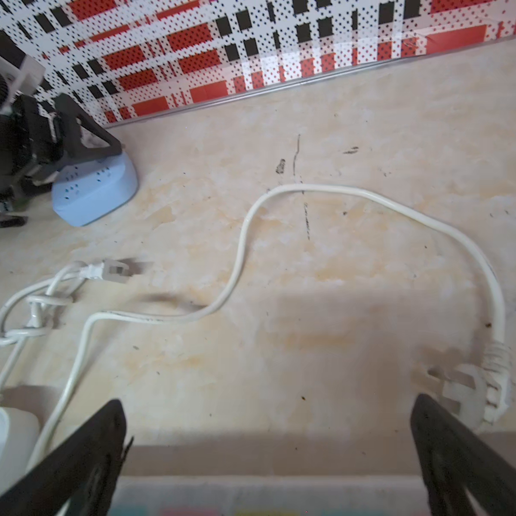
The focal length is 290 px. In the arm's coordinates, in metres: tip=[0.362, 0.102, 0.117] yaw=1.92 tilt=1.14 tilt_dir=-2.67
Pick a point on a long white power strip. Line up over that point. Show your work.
Long white power strip: at (293, 496)
Where the gripper would land: (306, 449)
Error right in the picture ≈ -0.004 m
Error up in the picture ≈ -0.021 m
Picture right, in the arm's axes = (cos(yaw), sin(yaw)) = (cos(1.92), sin(1.92)) = (-0.342, 0.940)
Picture up, in the arm's axes = (-sin(yaw), cos(yaw)) = (-0.940, -0.342)
Move = error right × picture right + error up × picture up = -0.004 × (-0.342, 0.940) + (-0.021) × (-0.940, -0.342) = (0.021, 0.003) m
Goal = tip + move = (0.362, 0.102) + (0.021, 0.003) = (0.383, 0.105) m
Length of the move = √(0.021² + 0.003²) = 0.021 m
Lined up already (within 0.02 m)? 0.021 ≥ 0.02, so no
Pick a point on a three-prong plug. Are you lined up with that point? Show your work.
Three-prong plug: at (472, 392)
Where the gripper would land: (306, 449)
Error right in the picture ≈ 0.093 m
Error up in the picture ≈ 0.018 m
Picture right, in the arm's axes = (cos(yaw), sin(yaw)) = (cos(1.92), sin(1.92)) = (-0.342, 0.940)
Picture up, in the arm's axes = (-sin(yaw), cos(yaw)) = (-0.940, -0.342)
Move = error right × picture right + error up × picture up = 0.093 × (-0.342, 0.940) + 0.018 × (-0.940, -0.342) = (-0.049, 0.081) m
Goal = tip + move = (0.362, 0.102) + (-0.049, 0.081) = (0.313, 0.183) m
Length of the move = √((-0.049)² + 0.081²) = 0.095 m
Lined up (within 0.02 m)? 0.095 ≥ 0.02, so no
